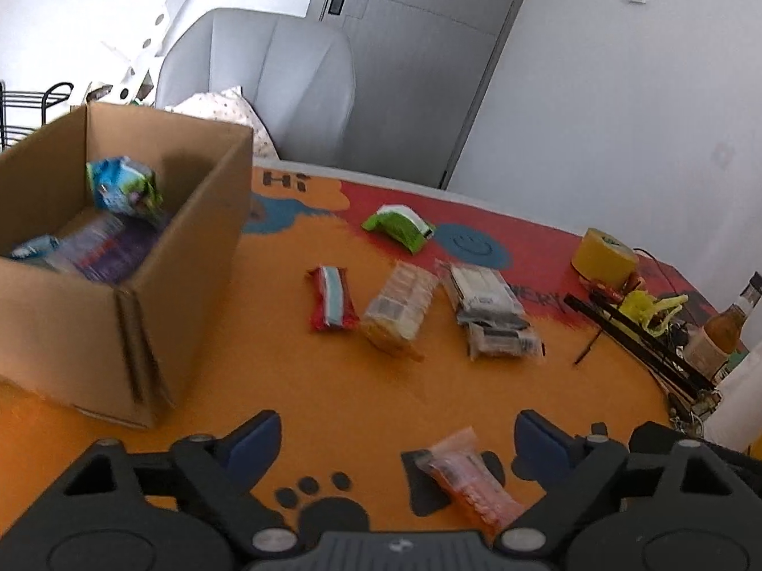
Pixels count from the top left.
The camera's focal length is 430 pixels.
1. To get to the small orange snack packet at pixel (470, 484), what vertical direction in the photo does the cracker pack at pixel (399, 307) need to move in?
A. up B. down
B.
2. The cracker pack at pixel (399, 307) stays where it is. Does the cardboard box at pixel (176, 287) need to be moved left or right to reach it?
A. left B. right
B.
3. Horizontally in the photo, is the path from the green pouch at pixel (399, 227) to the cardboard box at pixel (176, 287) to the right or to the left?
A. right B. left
B.
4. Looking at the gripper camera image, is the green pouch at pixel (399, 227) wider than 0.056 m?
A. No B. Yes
A.
